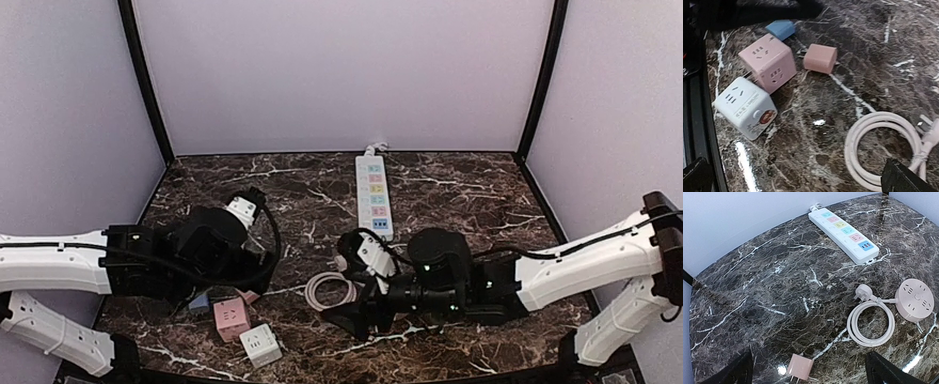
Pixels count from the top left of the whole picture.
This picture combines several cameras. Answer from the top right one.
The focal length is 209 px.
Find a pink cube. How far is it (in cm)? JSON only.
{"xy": [767, 61], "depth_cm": 28.3}
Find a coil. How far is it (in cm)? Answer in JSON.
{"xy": [885, 148], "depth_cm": 23.4}
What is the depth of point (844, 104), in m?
0.288
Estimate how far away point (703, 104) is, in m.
0.328
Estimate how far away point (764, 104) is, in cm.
25.3
